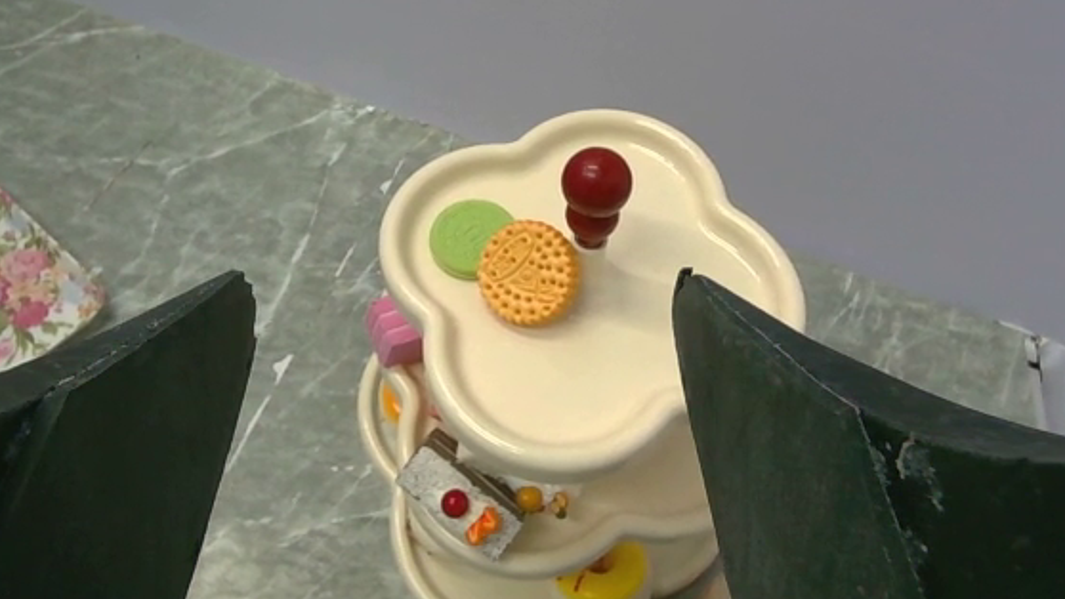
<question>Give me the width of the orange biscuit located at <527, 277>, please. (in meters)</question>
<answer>0.048 meters</answer>
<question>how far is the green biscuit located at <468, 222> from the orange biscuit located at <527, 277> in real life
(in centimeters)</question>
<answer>5.2 centimeters</answer>
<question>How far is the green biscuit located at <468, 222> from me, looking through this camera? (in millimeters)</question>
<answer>378 millimeters</answer>
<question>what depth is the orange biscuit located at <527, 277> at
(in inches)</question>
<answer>13.4 inches</answer>
